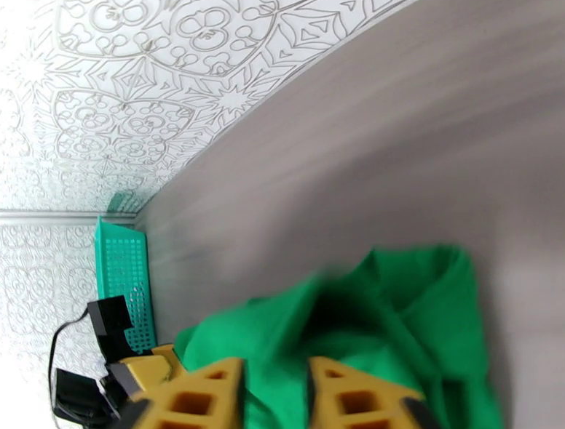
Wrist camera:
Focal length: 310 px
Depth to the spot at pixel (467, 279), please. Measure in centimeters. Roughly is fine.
About 12 cm.

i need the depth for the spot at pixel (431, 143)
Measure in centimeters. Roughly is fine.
14 cm.

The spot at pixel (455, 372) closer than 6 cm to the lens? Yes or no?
no

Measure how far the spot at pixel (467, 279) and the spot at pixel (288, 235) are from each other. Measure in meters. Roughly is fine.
About 0.13 m, straight-line.

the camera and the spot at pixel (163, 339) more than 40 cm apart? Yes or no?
yes

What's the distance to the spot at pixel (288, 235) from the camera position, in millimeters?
Approximately 224 mm.

